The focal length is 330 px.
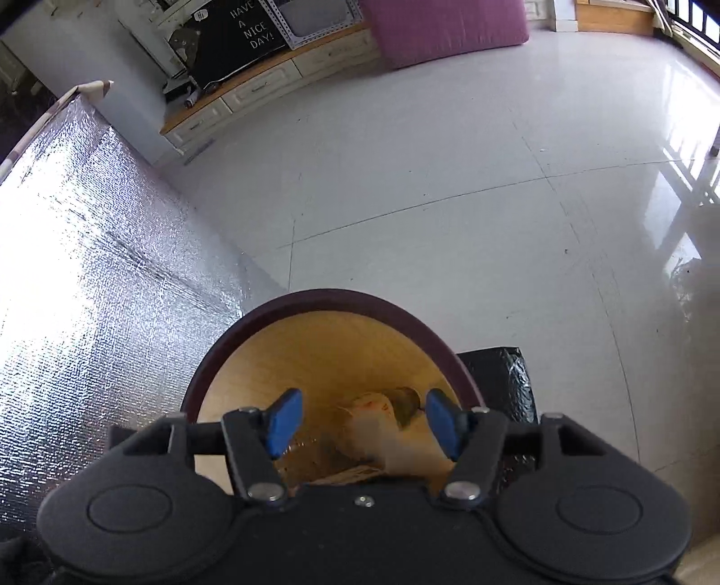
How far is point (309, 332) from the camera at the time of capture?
22.7 cm

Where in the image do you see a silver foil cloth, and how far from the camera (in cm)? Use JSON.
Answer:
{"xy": [90, 269], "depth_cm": 26.3}

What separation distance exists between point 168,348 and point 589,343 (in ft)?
2.465

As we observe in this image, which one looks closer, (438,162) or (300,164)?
(438,162)

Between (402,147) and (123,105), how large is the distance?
1819mm

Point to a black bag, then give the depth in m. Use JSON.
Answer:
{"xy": [508, 373], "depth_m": 0.423}

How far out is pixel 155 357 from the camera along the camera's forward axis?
324mm

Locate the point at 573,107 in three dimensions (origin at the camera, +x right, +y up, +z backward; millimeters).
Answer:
(728, 729, -861)

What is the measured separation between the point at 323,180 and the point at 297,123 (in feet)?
1.740

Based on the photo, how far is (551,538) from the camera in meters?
0.041

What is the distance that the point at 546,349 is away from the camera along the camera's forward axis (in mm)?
634

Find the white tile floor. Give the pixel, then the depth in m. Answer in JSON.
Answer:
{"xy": [450, 179], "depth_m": 0.904}

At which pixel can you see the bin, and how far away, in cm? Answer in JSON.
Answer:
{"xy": [338, 295], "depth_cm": 20.2}

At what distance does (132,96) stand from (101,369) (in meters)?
2.149

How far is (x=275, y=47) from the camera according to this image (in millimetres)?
1328

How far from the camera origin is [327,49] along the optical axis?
1331 millimetres

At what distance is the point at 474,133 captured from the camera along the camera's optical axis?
950 mm

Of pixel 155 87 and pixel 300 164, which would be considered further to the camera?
pixel 155 87

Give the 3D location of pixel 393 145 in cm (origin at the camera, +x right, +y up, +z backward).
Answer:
(8.6, 57.5, -105.2)

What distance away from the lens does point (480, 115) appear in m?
0.978
